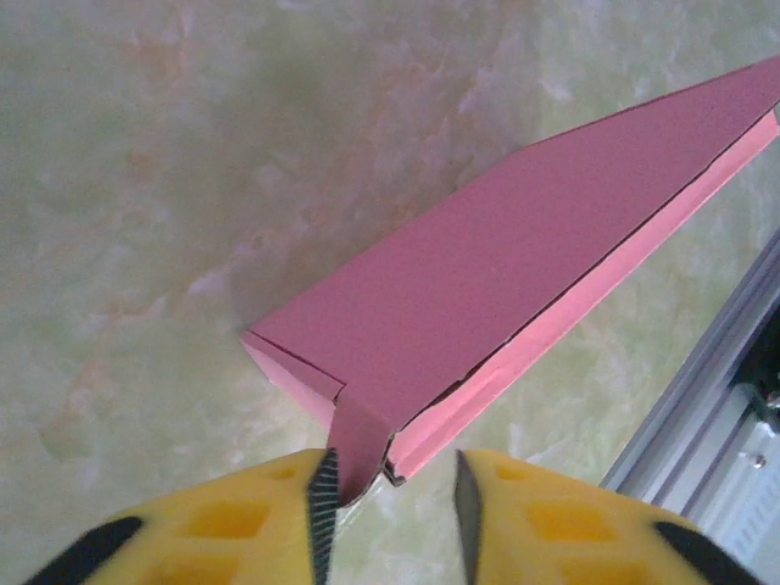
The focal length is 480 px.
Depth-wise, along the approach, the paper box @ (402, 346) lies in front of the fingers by 3 cm.
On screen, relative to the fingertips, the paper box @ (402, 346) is higher.
